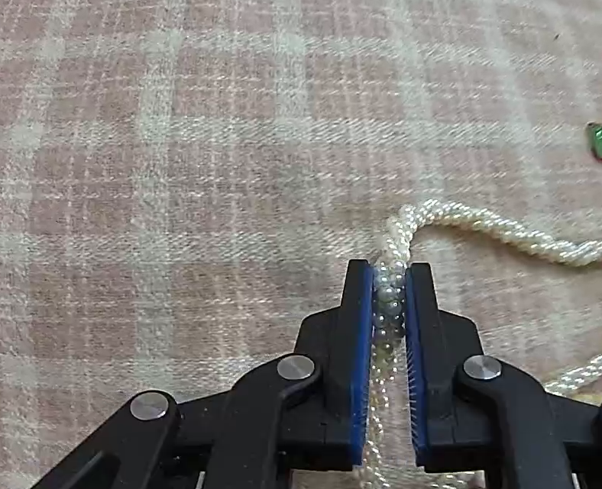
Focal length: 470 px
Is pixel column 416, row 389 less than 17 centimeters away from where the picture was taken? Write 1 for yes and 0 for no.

1

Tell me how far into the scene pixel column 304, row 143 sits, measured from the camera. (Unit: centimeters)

16.0 centimeters.

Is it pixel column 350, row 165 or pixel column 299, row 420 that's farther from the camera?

Pixel column 350, row 165.

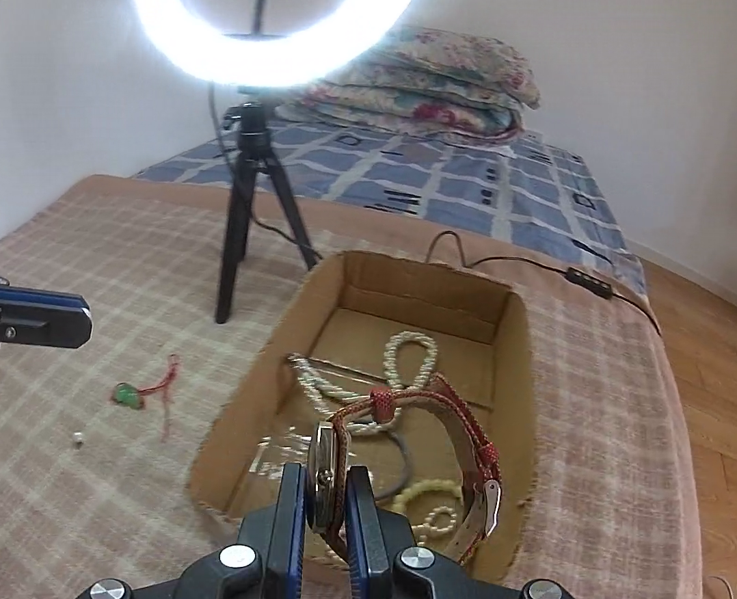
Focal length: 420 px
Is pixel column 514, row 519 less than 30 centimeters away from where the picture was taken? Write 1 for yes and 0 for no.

1

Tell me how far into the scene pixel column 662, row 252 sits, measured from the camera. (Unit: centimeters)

143.2 centimeters.

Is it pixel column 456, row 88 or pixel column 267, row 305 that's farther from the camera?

Pixel column 456, row 88.

